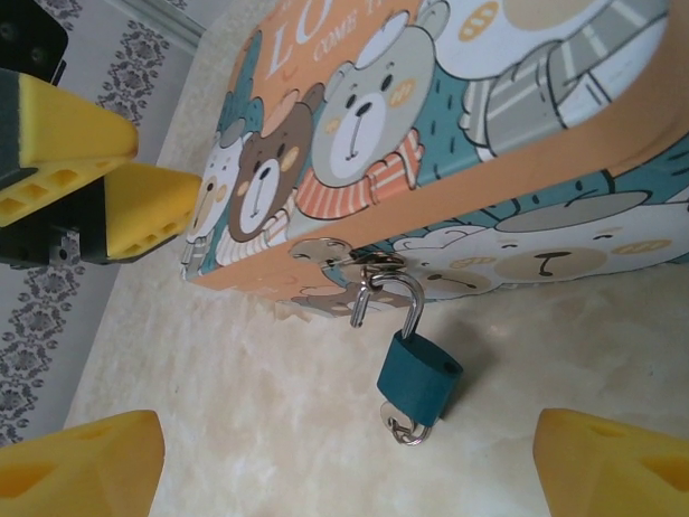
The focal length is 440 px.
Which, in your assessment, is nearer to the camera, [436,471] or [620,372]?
[620,372]

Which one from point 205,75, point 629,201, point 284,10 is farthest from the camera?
point 205,75

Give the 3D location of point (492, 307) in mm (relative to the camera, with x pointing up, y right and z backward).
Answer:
(-16, 50, -148)

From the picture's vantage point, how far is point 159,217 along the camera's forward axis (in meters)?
0.237

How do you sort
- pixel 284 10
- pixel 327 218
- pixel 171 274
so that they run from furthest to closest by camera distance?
pixel 171 274, pixel 284 10, pixel 327 218

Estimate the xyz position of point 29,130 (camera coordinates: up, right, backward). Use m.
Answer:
(0.044, -0.107, -0.150)

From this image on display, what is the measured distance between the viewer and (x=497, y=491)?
0.415 ft

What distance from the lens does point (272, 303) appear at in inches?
10.42

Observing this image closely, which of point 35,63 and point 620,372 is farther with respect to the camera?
point 35,63

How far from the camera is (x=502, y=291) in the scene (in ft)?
0.483

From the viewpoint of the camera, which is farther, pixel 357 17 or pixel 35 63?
pixel 35 63

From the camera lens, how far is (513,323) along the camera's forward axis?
5.51 inches

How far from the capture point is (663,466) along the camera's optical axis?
7.0cm

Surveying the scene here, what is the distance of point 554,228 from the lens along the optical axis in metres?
0.102

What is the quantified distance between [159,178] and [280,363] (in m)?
0.120

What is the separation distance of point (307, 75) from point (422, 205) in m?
0.076

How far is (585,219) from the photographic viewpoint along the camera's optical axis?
0.096 metres

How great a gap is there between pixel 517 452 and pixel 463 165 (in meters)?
0.091

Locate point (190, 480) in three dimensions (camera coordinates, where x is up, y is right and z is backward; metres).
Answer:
(-0.140, -0.097, -0.274)

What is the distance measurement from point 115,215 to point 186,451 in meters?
0.163

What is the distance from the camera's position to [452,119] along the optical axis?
8.4 cm

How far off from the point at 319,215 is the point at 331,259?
0.025m

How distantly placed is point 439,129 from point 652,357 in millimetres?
80
